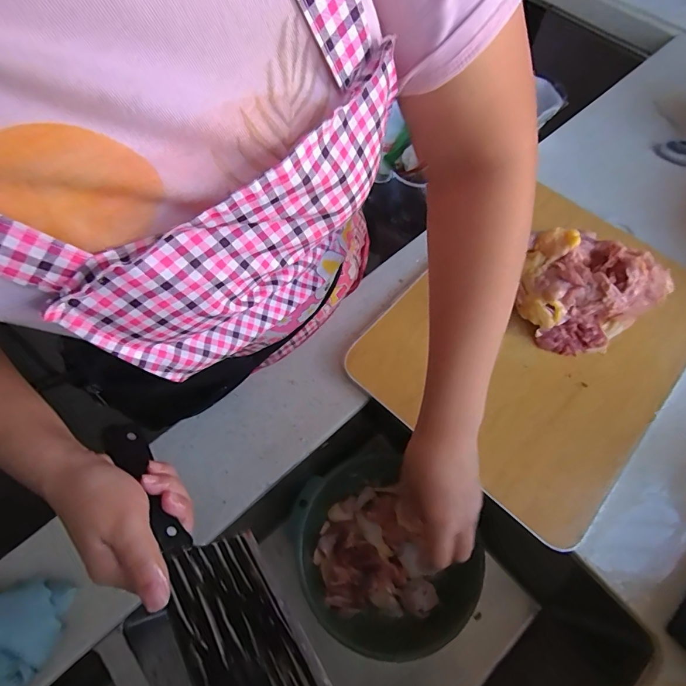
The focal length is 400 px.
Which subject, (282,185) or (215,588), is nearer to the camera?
(282,185)

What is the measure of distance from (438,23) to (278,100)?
0.089 meters

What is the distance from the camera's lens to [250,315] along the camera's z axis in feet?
0.955

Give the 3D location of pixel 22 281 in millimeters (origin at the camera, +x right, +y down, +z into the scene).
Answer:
(-139, -27, 176)

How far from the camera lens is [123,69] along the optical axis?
0.495 feet

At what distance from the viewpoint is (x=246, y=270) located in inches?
8.78

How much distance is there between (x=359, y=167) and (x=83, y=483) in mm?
254

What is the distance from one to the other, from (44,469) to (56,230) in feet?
0.561

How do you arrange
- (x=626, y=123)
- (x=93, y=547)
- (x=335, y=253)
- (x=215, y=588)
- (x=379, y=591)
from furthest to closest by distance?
(x=626, y=123)
(x=379, y=591)
(x=335, y=253)
(x=215, y=588)
(x=93, y=547)

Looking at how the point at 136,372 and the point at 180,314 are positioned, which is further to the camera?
the point at 136,372

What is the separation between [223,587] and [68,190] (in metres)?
0.258

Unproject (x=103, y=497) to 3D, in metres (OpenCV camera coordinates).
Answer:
(-0.149, 0.096, 0.253)

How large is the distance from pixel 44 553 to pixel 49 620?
0.225 feet

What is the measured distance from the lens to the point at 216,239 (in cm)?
20.7

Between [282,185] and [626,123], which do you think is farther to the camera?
[626,123]

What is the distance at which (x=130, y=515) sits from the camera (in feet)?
0.833

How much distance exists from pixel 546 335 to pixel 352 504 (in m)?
0.351

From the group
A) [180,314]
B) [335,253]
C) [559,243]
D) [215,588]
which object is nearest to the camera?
[180,314]

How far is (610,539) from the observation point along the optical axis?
39.8 centimetres

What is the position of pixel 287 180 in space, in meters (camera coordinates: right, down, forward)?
(-0.026, -0.076, 0.189)

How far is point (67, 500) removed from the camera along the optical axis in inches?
9.98

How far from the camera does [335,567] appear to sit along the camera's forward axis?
53.9 centimetres

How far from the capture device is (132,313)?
0.205m
